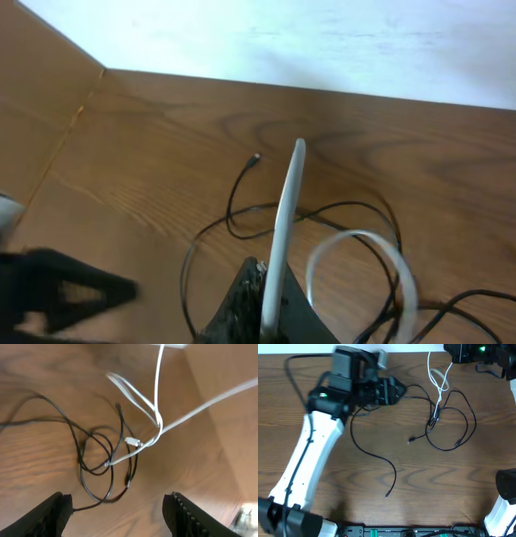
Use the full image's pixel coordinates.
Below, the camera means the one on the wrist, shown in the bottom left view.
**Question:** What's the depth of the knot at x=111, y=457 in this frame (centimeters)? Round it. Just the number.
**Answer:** 45

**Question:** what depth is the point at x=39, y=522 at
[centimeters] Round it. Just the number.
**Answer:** 7

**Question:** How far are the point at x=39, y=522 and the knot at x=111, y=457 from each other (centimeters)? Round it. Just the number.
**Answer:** 39

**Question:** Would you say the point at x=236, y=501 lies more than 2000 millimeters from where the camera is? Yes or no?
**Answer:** No

